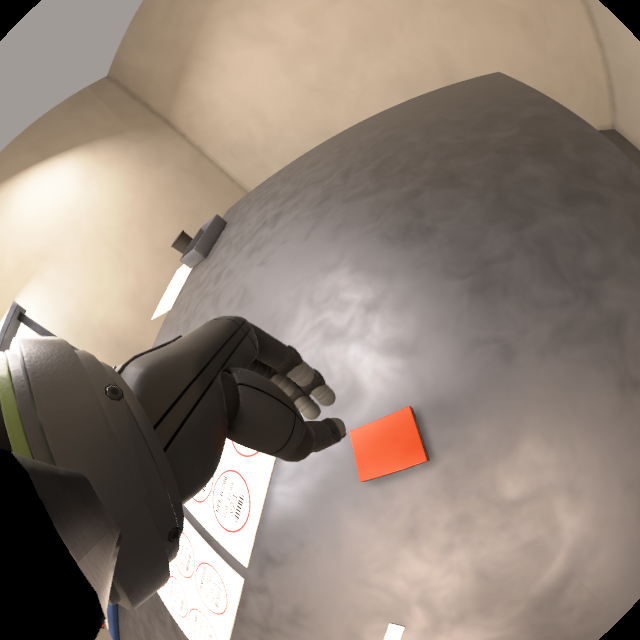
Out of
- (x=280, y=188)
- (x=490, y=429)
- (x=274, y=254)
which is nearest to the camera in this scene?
(x=490, y=429)

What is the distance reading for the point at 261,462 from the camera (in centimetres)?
26.9

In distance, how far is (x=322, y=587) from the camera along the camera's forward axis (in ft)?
0.48

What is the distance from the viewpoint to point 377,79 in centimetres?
113.6

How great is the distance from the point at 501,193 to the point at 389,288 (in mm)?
198

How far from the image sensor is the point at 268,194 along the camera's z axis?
865mm

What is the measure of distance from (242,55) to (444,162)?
193.3cm

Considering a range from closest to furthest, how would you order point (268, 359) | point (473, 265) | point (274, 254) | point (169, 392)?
point (169, 392) < point (268, 359) < point (473, 265) < point (274, 254)

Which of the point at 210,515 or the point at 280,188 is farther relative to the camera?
the point at 280,188

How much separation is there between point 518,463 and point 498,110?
0.61 meters

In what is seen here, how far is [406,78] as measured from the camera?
1073 mm

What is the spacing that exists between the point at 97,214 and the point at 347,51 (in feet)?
6.63

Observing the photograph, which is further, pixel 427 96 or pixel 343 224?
pixel 427 96

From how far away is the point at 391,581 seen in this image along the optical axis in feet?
0.40

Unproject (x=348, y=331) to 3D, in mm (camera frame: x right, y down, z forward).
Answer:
(33, 13, 293)

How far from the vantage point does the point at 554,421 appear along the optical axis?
11.9 cm

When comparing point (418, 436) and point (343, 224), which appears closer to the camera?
point (418, 436)

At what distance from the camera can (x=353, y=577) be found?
0.460 ft

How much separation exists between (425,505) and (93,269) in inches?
77.68

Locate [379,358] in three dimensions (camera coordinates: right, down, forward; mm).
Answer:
(60, 39, 249)

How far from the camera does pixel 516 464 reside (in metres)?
0.12

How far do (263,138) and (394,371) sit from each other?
2.25m

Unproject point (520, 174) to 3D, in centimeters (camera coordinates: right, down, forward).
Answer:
(26.6, -19.3, 22.6)
